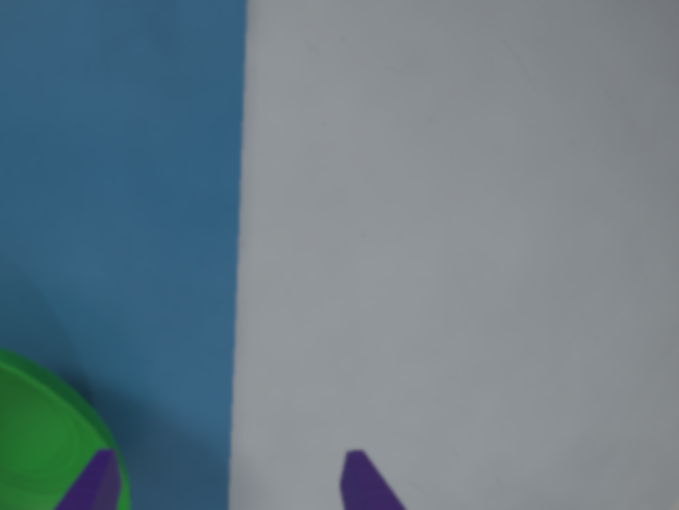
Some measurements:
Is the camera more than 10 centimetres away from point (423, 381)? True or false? True.
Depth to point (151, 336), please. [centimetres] 19.0 centimetres.
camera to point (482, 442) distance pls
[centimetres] 25.7 centimetres.
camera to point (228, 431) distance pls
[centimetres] 21.5 centimetres.
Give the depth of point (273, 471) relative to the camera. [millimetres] 231 millimetres.
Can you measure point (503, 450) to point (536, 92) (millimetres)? 217 millimetres.
